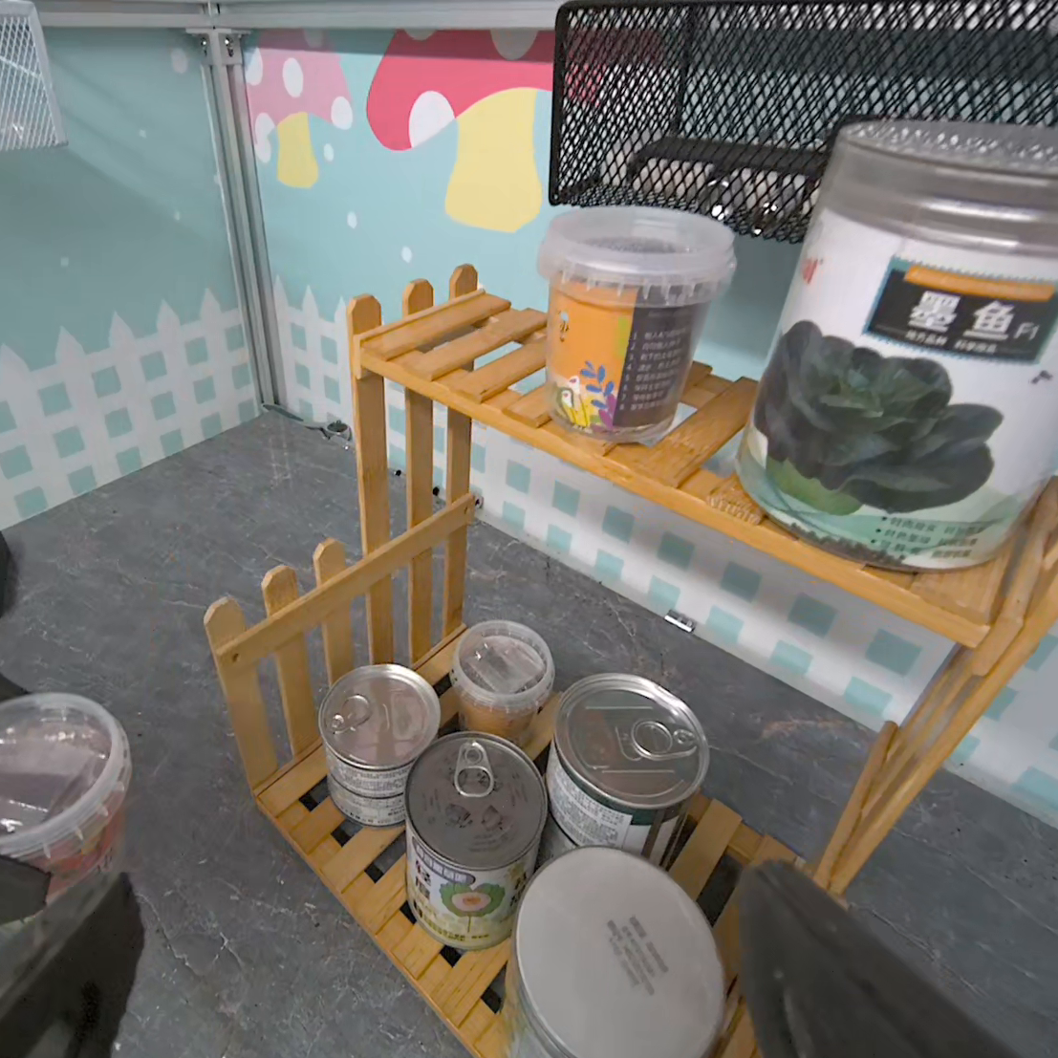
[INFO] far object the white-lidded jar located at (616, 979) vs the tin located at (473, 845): the tin
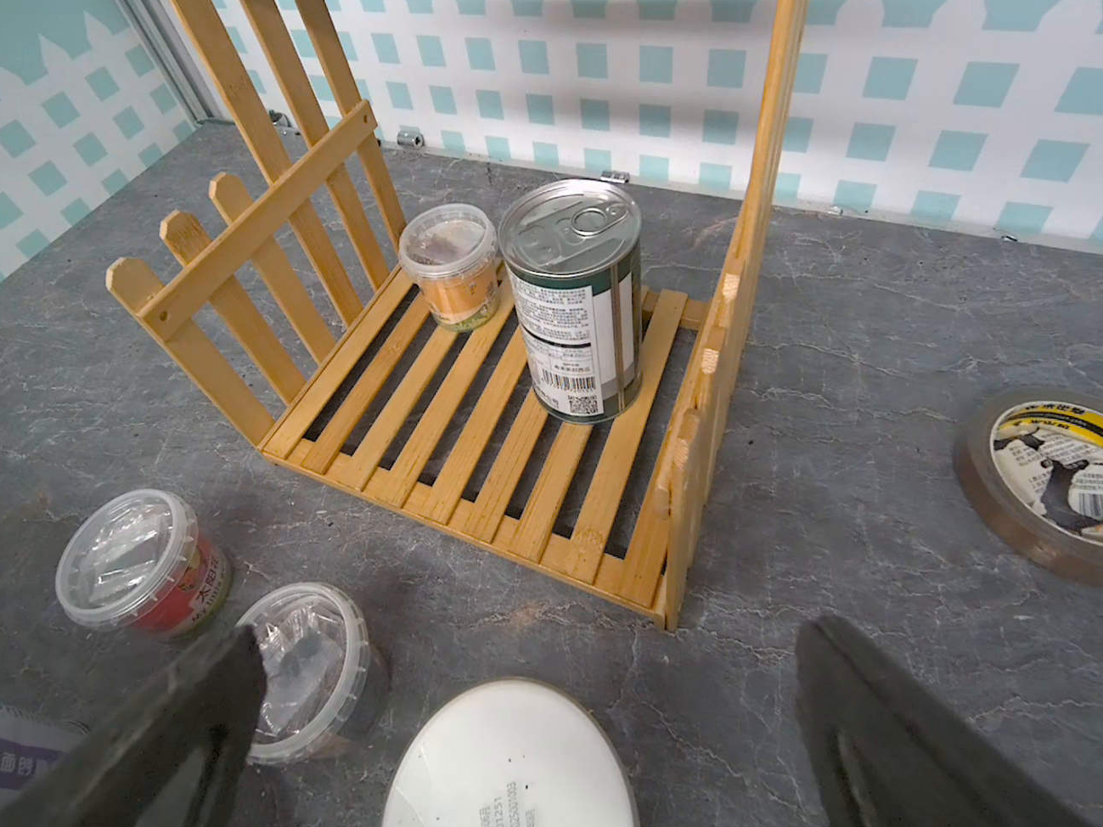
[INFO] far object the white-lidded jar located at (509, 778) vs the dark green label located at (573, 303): the dark green label
